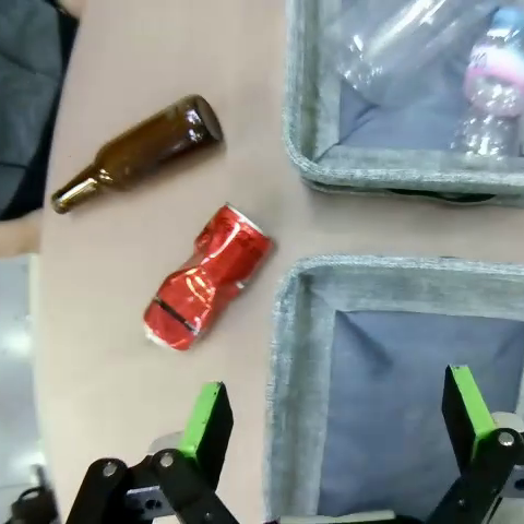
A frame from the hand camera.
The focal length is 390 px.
**Is the width of the red can at pixel <233, 246> above 60 mm? Yes or no?**
No.

**What's the camera depth reading for the red can at pixel <233, 246> (millimetres)? Reply in plain English.**
Approximately 295 mm.

**The brown bottle at pixel <187, 126> to the red can at pixel <233, 246>, how far (millimetres)? Reply in plain English.**
Roughly 109 mm in a straight line.

